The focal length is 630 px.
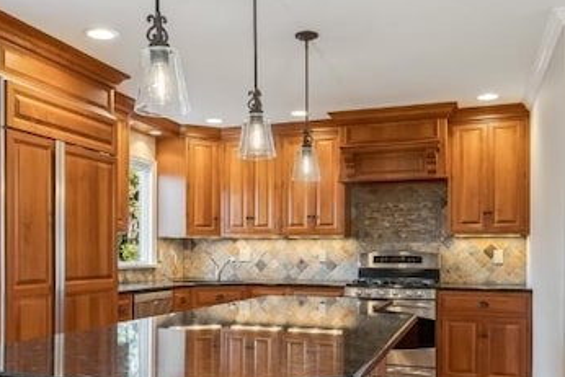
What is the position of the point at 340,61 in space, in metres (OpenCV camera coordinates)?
(0.37, -0.82, 4.21)

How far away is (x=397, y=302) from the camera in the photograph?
515cm

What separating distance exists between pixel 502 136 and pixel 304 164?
2715 mm

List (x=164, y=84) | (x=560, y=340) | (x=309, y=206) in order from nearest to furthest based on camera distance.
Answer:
1. (x=164, y=84)
2. (x=560, y=340)
3. (x=309, y=206)

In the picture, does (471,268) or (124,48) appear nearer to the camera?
(124,48)

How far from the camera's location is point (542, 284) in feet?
14.1

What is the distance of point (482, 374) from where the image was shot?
5.07 m

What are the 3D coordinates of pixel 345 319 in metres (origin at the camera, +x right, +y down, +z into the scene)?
(0.26, 0.54, 2.54)

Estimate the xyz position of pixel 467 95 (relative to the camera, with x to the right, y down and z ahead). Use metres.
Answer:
(1.46, -0.72, 5.16)

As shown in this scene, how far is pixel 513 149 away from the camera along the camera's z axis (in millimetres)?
5430

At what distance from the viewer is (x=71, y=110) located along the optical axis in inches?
146

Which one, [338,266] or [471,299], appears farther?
[338,266]

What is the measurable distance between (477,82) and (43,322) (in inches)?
135

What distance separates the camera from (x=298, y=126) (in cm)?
607

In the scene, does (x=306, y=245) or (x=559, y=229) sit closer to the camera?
(x=559, y=229)

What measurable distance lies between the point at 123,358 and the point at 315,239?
4724 millimetres

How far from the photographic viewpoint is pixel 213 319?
2.51m

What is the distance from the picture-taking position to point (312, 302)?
326cm

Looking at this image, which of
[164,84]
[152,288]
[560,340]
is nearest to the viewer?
[164,84]

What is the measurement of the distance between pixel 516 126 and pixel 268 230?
2.37 meters

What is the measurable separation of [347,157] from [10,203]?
10.8 ft

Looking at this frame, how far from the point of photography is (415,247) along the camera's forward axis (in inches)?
234

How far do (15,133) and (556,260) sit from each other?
305 centimetres
